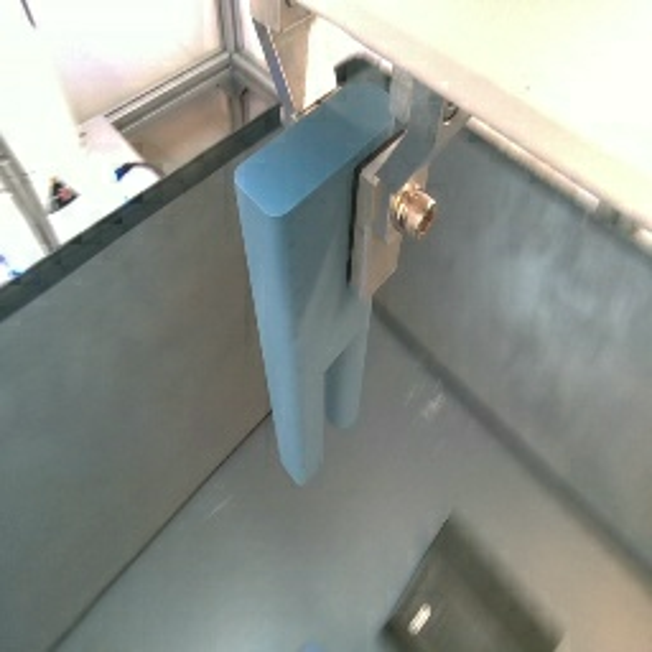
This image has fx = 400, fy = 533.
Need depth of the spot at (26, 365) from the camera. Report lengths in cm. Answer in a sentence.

Seen from the camera, the spot at (26, 365) lies at a depth of 34.1 centimetres.

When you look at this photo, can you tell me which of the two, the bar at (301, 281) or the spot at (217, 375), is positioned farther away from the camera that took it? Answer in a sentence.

Comparing the spot at (217, 375) and the bar at (301, 281), the more distant object is the spot at (217, 375).

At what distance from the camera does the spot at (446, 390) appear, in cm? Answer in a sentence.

The estimated depth of the spot at (446, 390) from the camera is 50.5 centimetres.

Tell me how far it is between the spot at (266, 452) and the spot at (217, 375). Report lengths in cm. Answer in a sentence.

The actual distance between the spot at (266, 452) and the spot at (217, 375) is close to 8.8 centimetres.

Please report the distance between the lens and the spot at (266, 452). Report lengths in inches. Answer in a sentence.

Measured from the camera, the spot at (266, 452) is 18.1 inches away.

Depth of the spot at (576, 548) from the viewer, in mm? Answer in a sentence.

From where the picture was taken, the spot at (576, 548) is about 423 millimetres away.

